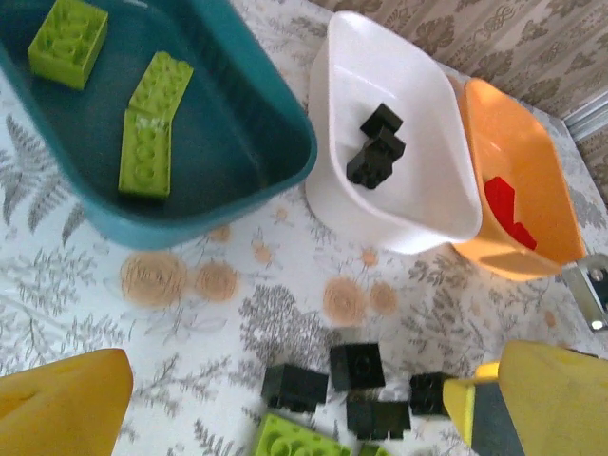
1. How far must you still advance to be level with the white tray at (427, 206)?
In the gripper's forward direction, the gap from the tips to the white tray at (427, 206) measures 0.290 metres.
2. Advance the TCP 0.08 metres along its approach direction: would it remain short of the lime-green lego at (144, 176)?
yes
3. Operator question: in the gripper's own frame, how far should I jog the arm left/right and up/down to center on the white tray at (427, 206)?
To line the gripper up with the white tray at (427, 206) in its own frame, it should move 0.123 metres right and 0.076 metres down.
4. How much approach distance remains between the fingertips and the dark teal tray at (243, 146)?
Depth-wise, along the approach, the dark teal tray at (243, 146) lies in front of the fingers by 0.241 metres.
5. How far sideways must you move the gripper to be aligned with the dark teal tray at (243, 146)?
Taken left-right from the claw, the dark teal tray at (243, 146) is located 0.056 metres left.
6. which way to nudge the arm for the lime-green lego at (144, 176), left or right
To bring the tool in line with the lime-green lego at (144, 176), nudge it left.
